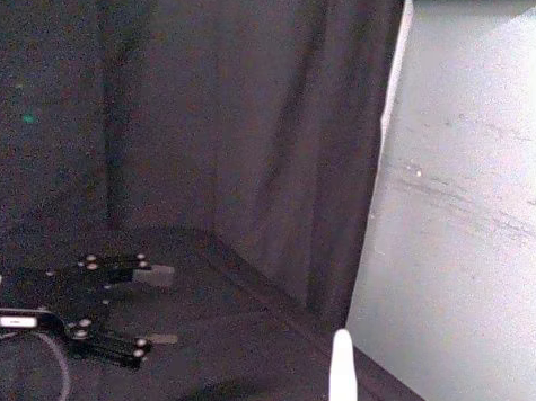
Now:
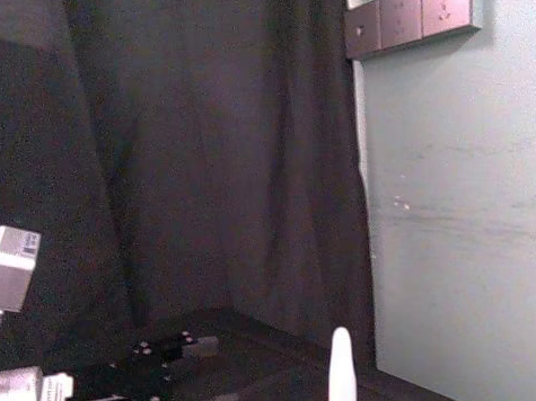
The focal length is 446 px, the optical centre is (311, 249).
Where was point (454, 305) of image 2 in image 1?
[438, 287]
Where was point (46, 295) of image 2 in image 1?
[18, 174]
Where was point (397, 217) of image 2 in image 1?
[406, 182]
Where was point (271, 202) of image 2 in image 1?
[278, 132]
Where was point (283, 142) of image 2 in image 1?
[306, 70]
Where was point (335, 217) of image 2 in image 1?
[341, 166]
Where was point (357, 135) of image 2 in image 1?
[387, 83]
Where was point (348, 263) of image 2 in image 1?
[342, 216]
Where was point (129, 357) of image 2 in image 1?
[70, 268]
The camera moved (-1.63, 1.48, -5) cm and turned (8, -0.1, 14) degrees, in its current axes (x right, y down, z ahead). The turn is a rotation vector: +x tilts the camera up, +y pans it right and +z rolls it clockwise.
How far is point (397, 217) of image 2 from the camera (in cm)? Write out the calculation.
Match in image 1: (406, 182)
Lens distortion: small
With the camera's turn undone = (406, 182) rotated by (-8, 0.1, -14) degrees = (394, 223)
Shift in y = 223 - 217 = 6 px, too small to triangulate
Depth ≈ 91.5 cm
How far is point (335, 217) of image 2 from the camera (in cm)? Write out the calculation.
Match in image 1: (341, 166)
Lens distortion: small
With the camera's turn undone = (341, 166) rotated by (-8, 0.1, -14) degrees = (328, 224)
Shift in x = 328 - 335 = -7 px, too small to triangulate
Depth ≈ 93.9 cm
